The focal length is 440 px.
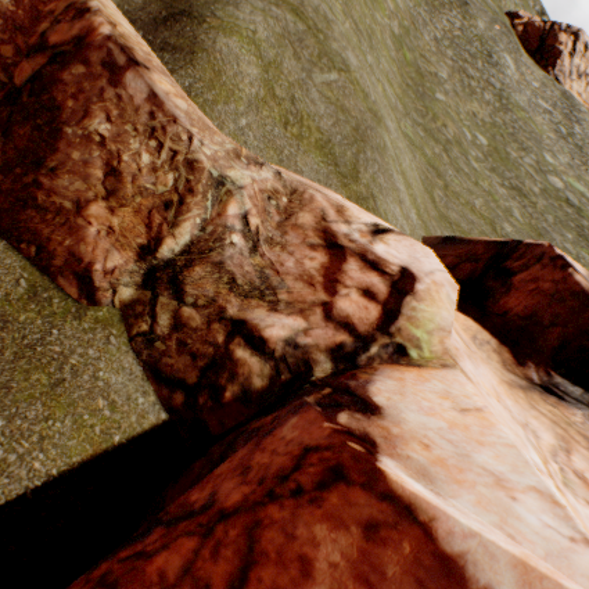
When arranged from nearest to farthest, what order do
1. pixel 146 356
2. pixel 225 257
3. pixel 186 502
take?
pixel 186 502 → pixel 146 356 → pixel 225 257

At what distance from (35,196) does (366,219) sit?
213 inches

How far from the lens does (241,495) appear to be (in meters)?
3.79

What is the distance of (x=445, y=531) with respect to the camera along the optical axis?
10.5 ft

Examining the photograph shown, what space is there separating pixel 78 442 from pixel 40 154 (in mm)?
4209

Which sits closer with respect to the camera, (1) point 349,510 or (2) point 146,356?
(1) point 349,510

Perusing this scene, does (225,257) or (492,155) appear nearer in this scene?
(225,257)

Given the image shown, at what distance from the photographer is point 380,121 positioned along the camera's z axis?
13641 millimetres

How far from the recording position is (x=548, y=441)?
23.8 feet

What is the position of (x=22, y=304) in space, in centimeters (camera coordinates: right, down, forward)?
(-365, 13, 567)

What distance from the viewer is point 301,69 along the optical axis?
11880mm

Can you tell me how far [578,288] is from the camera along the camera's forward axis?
10514 mm

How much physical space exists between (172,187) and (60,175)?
5.36 feet

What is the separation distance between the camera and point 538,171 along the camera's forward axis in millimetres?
28245

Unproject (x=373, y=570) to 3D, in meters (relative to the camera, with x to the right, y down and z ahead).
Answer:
(0.51, 1.83, 3.08)

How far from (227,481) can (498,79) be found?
39167 mm

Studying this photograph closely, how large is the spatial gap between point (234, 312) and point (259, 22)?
8.73m

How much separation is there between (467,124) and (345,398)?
26368 mm

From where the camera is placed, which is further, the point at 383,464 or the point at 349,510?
the point at 383,464

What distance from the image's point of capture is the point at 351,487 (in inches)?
135

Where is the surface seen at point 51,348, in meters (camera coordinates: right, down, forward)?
(-3.11, 0.69, 5.46)

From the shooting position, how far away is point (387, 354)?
21.3 feet

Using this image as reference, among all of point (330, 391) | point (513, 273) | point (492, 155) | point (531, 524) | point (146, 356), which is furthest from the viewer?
point (492, 155)
